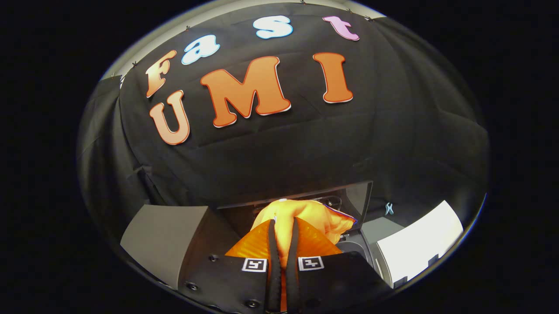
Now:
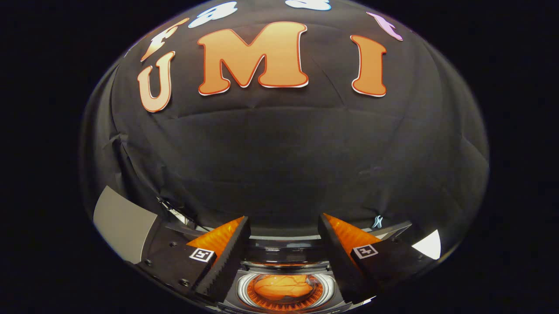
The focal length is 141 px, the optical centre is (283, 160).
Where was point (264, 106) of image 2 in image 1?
[264, 129]
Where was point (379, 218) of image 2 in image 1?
[389, 205]
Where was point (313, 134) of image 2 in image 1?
[305, 143]
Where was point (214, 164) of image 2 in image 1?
[235, 180]
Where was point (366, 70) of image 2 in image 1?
[331, 82]
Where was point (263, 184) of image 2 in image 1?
[277, 189]
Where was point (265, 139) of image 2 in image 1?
[271, 154]
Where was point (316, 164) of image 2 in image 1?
[314, 165]
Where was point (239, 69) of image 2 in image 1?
[240, 104]
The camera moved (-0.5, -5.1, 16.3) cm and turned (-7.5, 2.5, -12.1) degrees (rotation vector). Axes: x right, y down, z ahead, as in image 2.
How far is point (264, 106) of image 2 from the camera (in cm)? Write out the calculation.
Match in image 1: (264, 129)
Lens distortion: too large to triangulate
Depth ≈ 44.2 cm
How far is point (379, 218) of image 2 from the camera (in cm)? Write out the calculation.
Match in image 1: (389, 205)
Lens distortion: too large to triangulate
Depth ≈ 93.5 cm
